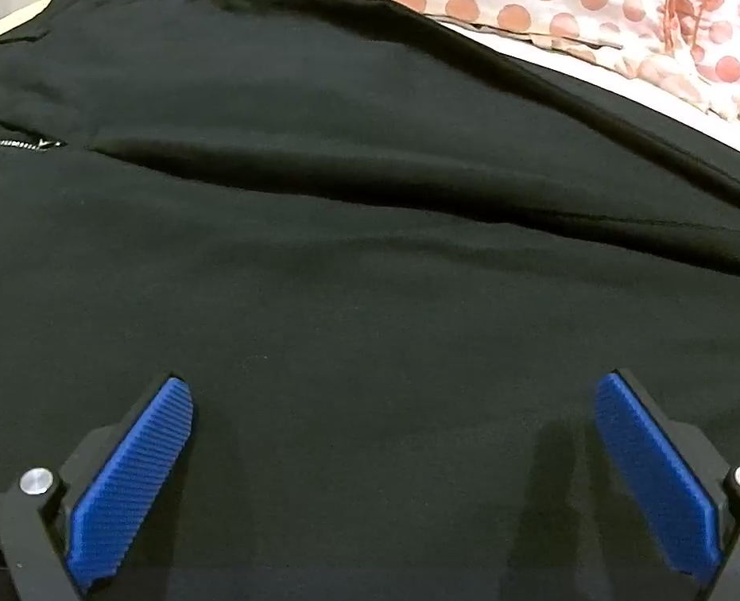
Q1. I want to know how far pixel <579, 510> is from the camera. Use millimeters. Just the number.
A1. 107

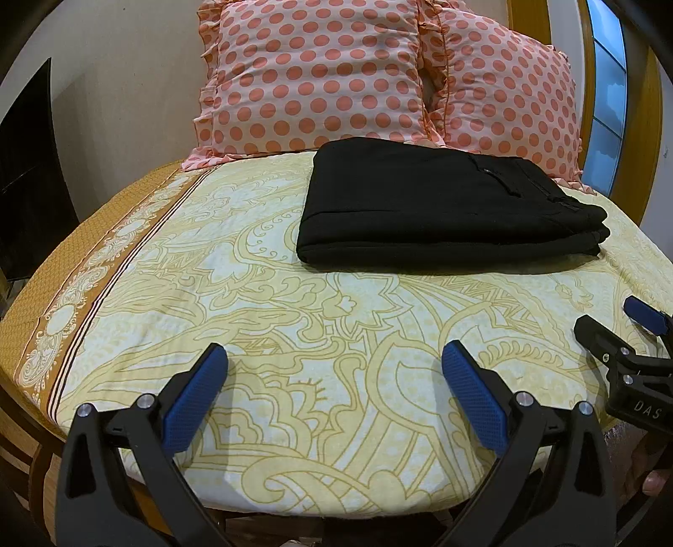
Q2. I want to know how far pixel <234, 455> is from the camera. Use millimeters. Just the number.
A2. 78

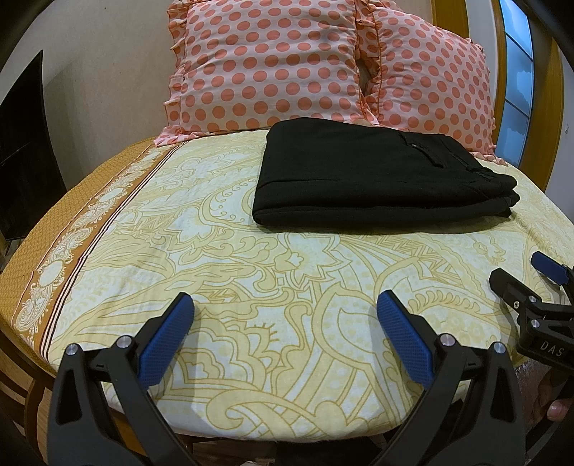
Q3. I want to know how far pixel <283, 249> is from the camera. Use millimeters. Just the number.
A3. 149

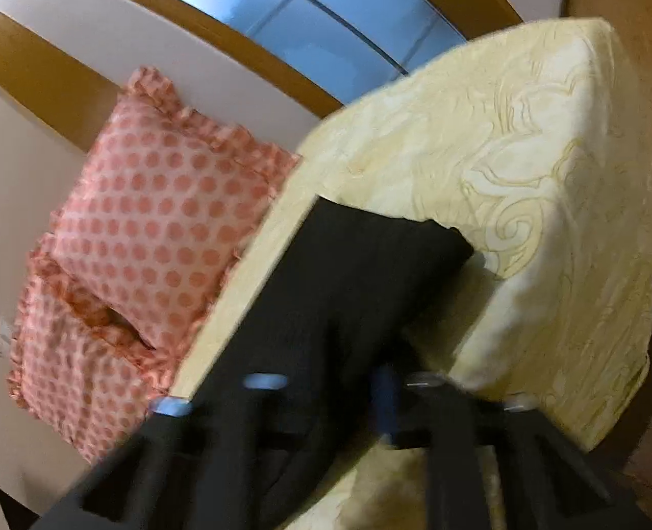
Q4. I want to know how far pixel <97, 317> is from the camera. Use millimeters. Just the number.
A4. 549

